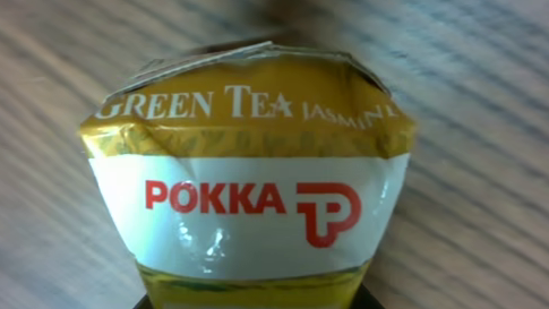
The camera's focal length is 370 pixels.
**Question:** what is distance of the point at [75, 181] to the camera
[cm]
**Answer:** 11.6 cm

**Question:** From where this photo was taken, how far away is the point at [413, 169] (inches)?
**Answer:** 4.2 in

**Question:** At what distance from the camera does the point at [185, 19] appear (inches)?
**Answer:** 3.9 in

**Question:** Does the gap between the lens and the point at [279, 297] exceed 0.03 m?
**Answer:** yep

